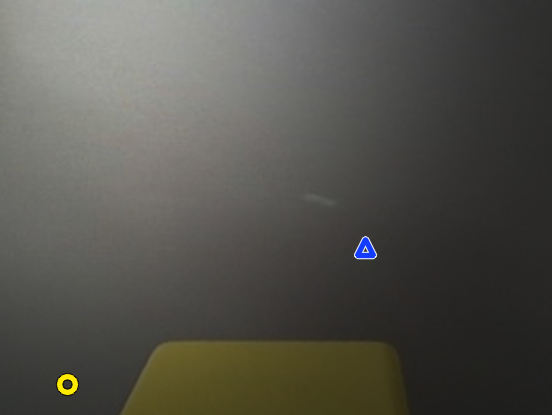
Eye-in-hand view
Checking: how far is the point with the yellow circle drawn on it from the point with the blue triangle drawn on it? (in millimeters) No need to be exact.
156 millimetres

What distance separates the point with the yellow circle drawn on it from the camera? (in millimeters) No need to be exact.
388 millimetres

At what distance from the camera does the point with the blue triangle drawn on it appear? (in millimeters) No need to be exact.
353 millimetres

